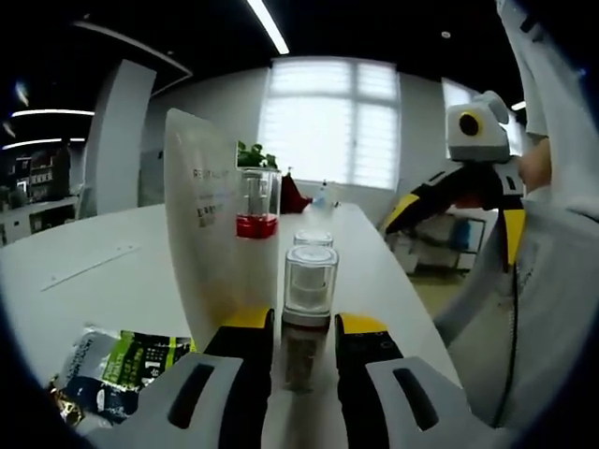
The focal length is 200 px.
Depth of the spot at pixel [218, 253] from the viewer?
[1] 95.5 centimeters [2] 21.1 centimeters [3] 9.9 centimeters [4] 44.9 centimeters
[3]

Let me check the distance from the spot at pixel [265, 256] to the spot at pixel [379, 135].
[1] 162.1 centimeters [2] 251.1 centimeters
[2]

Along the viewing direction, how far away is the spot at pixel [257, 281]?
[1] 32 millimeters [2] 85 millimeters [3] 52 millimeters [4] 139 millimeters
[4]

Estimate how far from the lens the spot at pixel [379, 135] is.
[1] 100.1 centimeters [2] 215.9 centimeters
[2]

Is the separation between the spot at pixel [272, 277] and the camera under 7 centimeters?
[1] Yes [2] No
[2]

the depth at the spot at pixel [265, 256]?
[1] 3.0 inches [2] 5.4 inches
[2]

